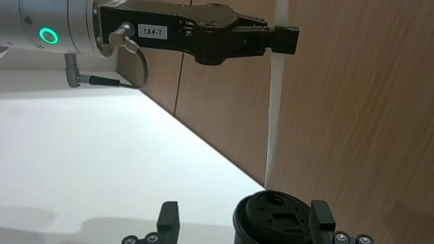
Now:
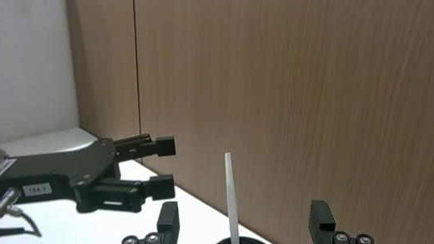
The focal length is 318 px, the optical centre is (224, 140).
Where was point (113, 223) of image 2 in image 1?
[141, 165]
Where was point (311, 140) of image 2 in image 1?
[370, 111]
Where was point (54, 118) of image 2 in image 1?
[95, 59]
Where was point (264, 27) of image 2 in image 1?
out of view
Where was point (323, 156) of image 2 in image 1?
[380, 130]
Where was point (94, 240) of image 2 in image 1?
[121, 176]
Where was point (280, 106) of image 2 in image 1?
[342, 71]
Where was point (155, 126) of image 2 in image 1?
[197, 80]
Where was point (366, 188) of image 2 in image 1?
[424, 171]
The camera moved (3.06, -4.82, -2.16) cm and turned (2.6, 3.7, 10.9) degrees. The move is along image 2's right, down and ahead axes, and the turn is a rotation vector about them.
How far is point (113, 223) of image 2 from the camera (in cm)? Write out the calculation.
In image 1: (141, 165)
Lens distortion: small
With the camera's turn undone = (141, 165) rotated by (-2.6, -3.7, -10.9) degrees = (126, 198)
Disparity in y = 198 - 223 = -25 px
Pixels from centre = 198 - 140 = 58 px
Depth = (focal length * move down - pixels from centre * move ahead) / disparity = (318 * (-4.82) - 58 * (-2.16)) / (-25) = (-1532.76 - (-125.28)) / (-25) = -1407.48 / (-25) = 56.3 cm
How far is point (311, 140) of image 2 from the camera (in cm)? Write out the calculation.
In image 1: (370, 111)
Lens distortion: small
With the camera's turn undone = (370, 111) rotated by (-2.6, -3.7, -10.9) degrees = (339, 102)
Disparity in y = 102 - 140 = -38 px
Pixels from centre = 102 - 140 = -38 px
Depth = (focal length * move down - pixels from centre * move ahead) / disparity = (318 * (-4.82) - (-38) * (-2.16)) / (-38) = (-1532.76 - 82.08) / (-38) = -1614.84 / (-38) = 42.5 cm
